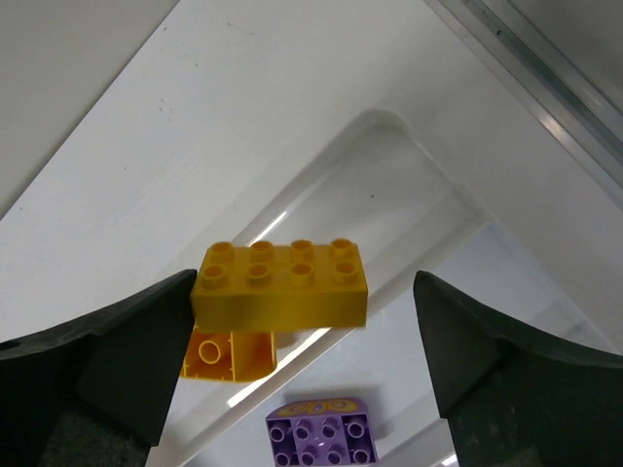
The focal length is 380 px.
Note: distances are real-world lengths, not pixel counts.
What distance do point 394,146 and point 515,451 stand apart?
0.554 ft

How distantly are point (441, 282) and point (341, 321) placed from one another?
0.036 meters

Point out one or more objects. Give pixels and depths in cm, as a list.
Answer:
- yellow eight-stud brick (282, 282): 13.7 cm
- purple brick (321, 433): 21.7 cm

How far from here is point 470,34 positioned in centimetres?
21.2

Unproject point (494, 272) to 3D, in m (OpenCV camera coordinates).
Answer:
(0.096, 0.023, 0.210)

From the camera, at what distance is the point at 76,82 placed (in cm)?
23.9

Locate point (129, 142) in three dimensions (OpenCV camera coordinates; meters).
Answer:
(-0.129, -0.060, 0.258)

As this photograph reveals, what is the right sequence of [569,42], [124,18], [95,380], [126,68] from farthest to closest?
1. [126,68]
2. [124,18]
3. [569,42]
4. [95,380]

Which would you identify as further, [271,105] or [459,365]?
[271,105]

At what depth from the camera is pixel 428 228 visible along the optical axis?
21.6 centimetres

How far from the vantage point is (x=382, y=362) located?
0.229 meters

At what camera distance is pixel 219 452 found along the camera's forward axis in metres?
0.260

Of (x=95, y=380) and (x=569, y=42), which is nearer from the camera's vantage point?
(x=95, y=380)

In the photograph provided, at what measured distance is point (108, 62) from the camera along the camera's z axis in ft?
0.799

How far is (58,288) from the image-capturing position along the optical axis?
282 mm

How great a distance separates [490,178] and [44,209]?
1.000ft

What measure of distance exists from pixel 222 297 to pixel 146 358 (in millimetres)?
33

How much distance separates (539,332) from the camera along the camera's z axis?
0.281ft
